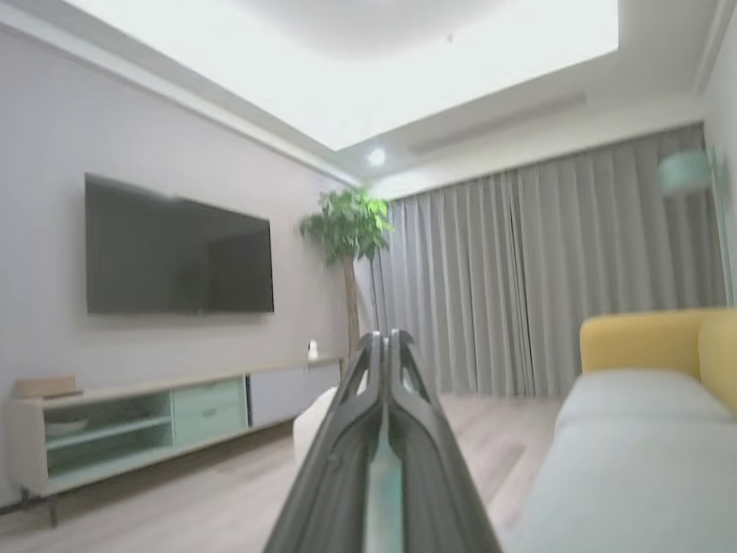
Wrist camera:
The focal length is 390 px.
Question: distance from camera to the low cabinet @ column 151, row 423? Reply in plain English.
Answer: 1.9 m.

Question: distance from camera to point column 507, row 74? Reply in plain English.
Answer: 2.8 m.

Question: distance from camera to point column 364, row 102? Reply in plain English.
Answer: 3.4 m.

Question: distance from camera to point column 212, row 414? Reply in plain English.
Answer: 2.1 m.

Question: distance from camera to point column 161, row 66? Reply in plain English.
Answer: 2.5 m.

